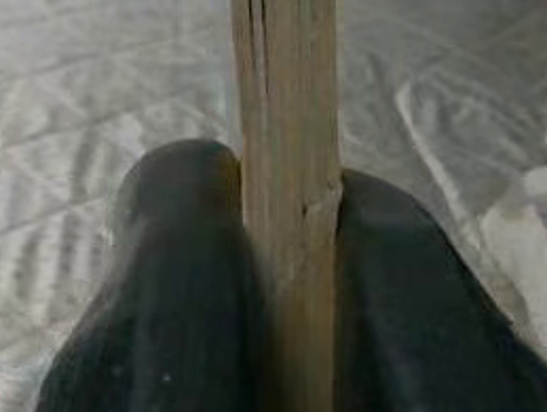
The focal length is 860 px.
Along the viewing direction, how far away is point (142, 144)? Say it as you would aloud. thirty inches
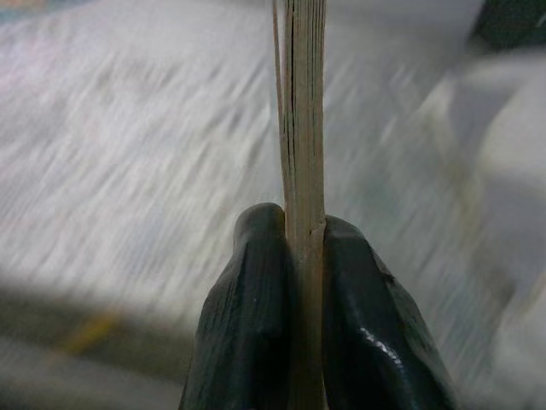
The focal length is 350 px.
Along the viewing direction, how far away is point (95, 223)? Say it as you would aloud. fourteen inches
